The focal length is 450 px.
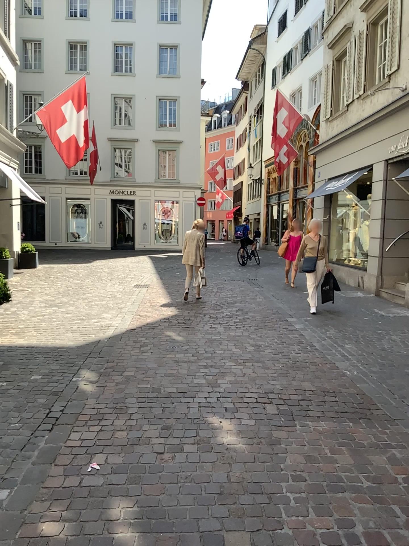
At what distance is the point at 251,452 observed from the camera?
3059 millimetres

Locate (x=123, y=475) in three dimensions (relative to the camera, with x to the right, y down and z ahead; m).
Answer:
(-0.50, 1.24, 2.76)

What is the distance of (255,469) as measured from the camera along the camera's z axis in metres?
2.85

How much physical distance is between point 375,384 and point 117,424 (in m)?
2.52

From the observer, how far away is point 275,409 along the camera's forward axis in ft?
12.3

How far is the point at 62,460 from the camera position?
2.95 meters

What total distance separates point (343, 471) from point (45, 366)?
10.4ft

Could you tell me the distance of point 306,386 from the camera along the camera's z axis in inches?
170

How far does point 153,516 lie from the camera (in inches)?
94.1

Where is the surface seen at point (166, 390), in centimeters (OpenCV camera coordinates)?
(-36, 108, 412)

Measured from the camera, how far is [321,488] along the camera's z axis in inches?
105

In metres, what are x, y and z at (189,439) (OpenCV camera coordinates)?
(-0.11, 1.19, 3.21)

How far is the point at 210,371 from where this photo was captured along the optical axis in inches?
183

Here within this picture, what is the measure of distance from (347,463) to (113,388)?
216 centimetres

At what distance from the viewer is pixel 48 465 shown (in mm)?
2906
